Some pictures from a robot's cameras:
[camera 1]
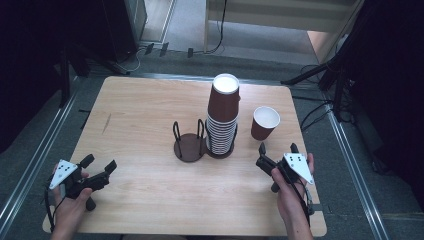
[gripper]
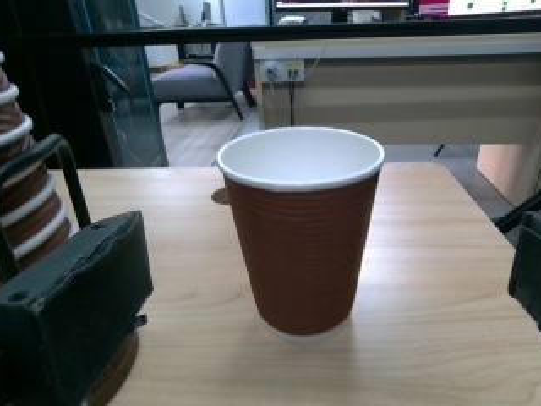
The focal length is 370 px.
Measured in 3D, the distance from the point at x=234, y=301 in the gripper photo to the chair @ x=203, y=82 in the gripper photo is 3.08 m.
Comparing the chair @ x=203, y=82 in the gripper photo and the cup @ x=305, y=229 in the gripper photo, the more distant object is the chair.
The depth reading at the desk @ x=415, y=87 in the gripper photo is 1.41 m.
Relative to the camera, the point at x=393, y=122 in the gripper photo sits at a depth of 1.48 m.
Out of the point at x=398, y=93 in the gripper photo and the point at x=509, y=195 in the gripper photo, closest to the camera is the point at x=398, y=93 in the gripper photo.
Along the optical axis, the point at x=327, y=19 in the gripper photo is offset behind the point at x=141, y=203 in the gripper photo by 1.33 m.
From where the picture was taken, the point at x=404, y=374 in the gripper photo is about 0.19 m away.
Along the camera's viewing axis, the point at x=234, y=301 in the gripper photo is 0.26 m out.
